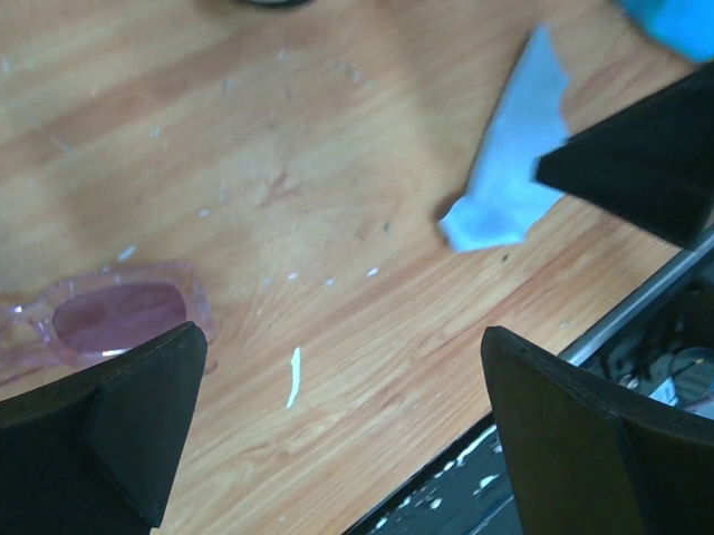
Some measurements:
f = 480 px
Prompt: When you look at this picture and think about how far things are from the camera, which would you say is nearer, pixel (x=218, y=339) or the sunglasses located at (x=30, y=329)? Tell me briefly.
Response: The sunglasses located at (x=30, y=329), I think.

Prompt: Please compare pixel (x=189, y=234) and pixel (x=42, y=109) and say which is nearer to the camera. Tell me briefly.
Response: It looks like pixel (x=42, y=109) is nearer.

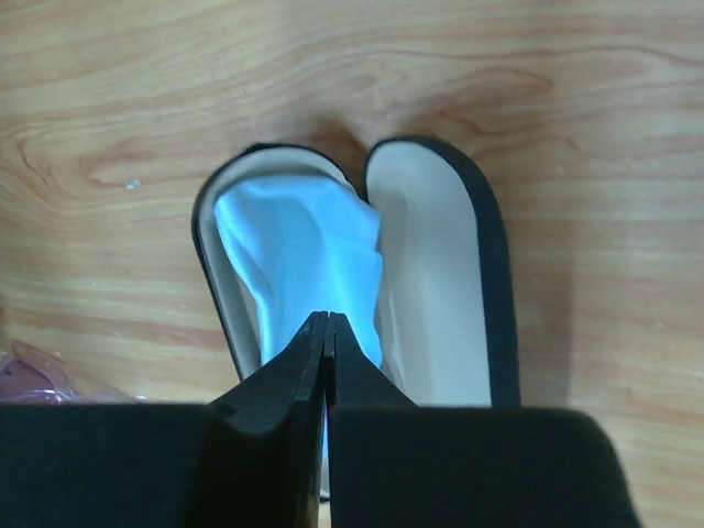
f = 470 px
Prompt: When you look at this picture and think about how far things are from the camera, which would you say is nearer, pixel (x=447, y=285) or the sunglasses located at (x=29, y=380)? Tell me briefly.
Response: Pixel (x=447, y=285), I think.

Prompt: Please compare pixel (x=77, y=382) and the light blue cloth located at (x=298, y=248) and say which is nearer to the camera. Tell me briefly.
Response: It looks like the light blue cloth located at (x=298, y=248) is nearer.

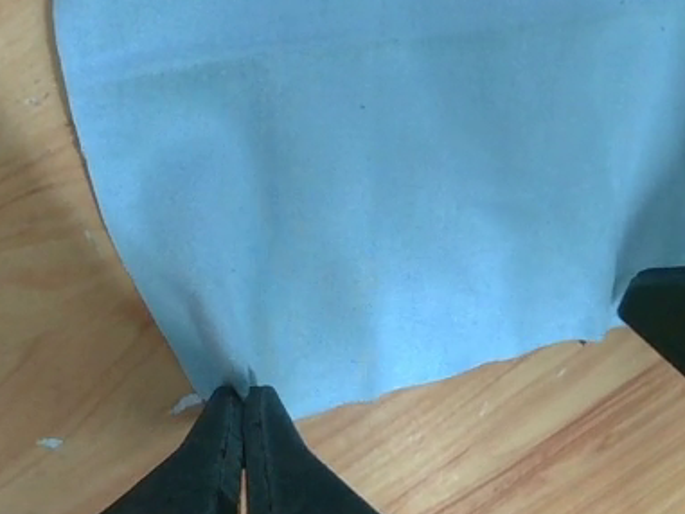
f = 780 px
Prompt: When you look at this picture and think about how far things are from the camera, which would you say is nearer, pixel (x=270, y=65) or pixel (x=644, y=20)? Tell me briefly.
Response: Pixel (x=270, y=65), I think.

Prompt: Please compare pixel (x=101, y=17) and pixel (x=45, y=462) and say which is nearer to the camera. Tell me briefly.
Response: It looks like pixel (x=101, y=17) is nearer.

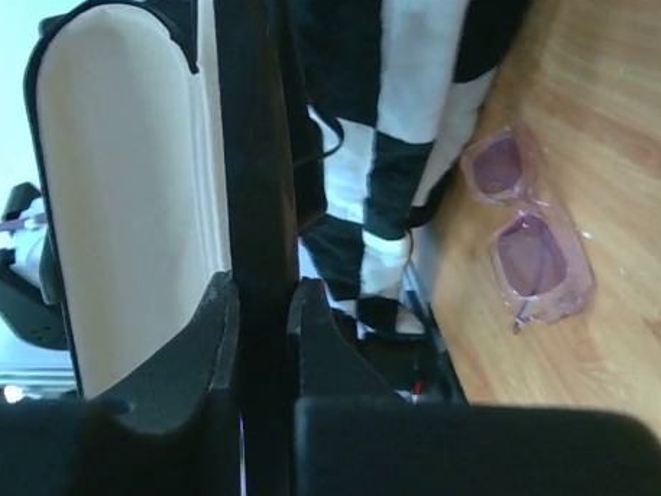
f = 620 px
Prompt: When you look at this picture and think about how far things are from the camera, which would you say is nearer, the case located at (x=249, y=125) or pixel (x=182, y=376)? Tell me briefly.
Response: Pixel (x=182, y=376), I think.

Prompt: Please compare pixel (x=187, y=391) and pixel (x=330, y=409) and say which is nearer to the camera. Tell me briefly.
Response: It looks like pixel (x=330, y=409) is nearer.

